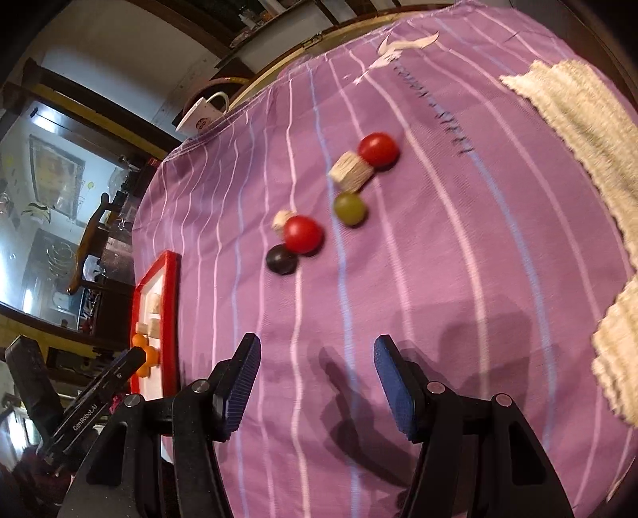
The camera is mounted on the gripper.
To place the green fruit @ [351, 209] at the white mug, the robot would have to move it horizontally to the left in the image.
With the green fruit @ [351, 209] as the reference, the purple striped cloth @ [488, 256] lies to the right in the picture.
With the white mug as reference, camera depth of the green fruit @ [351, 209]: closer.
Along the image's vertical axis, the white mug is displaced from the green fruit @ [351, 209] in this direction: up.
Considering only the image's vertical axis, the way the purple striped cloth @ [488, 256] lies from the white mug is down.
Against the white mug, in depth from the camera, the purple striped cloth @ [488, 256] is closer.
